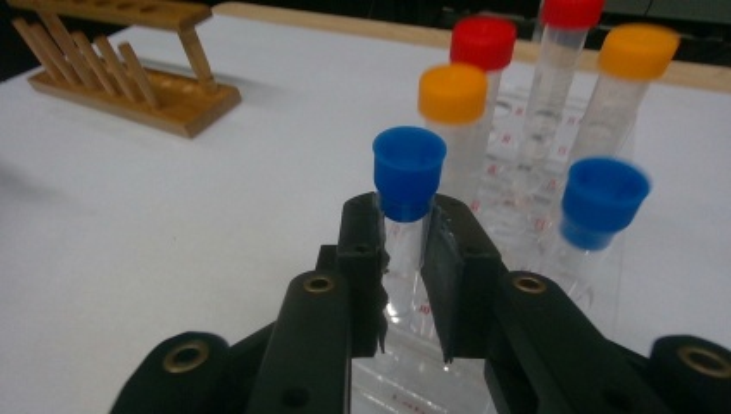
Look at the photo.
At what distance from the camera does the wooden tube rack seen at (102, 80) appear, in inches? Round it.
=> About 13 inches from the camera.
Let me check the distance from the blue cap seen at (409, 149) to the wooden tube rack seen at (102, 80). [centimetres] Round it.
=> Straight line: 38 centimetres.
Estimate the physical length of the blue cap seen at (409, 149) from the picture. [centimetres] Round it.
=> I'd put the blue cap seen at (409, 149) at 2 centimetres.
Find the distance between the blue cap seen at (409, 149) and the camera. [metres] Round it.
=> Roughly 0.07 metres.
